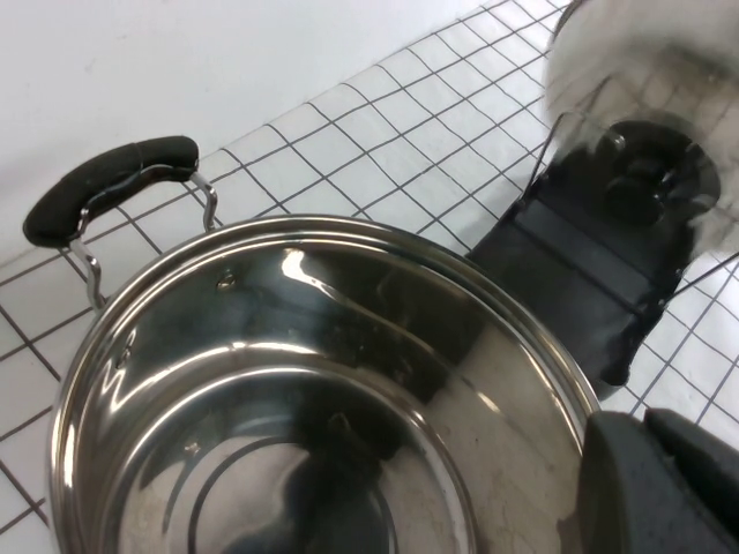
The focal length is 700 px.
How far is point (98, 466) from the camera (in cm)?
29.7
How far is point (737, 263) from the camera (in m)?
0.593
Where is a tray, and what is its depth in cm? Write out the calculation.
Pixel: (576, 271)
Opposite edges: (546, 170), (671, 295)
Size in the image = sqrt((671 - 546)**2 + (295 - 170)**2) = 177 px
Real size ~ 13.8 cm
Distance = focal length * real size / size in the image = 700 * 13.8 / 177 = 54.6 cm
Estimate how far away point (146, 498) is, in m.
0.339
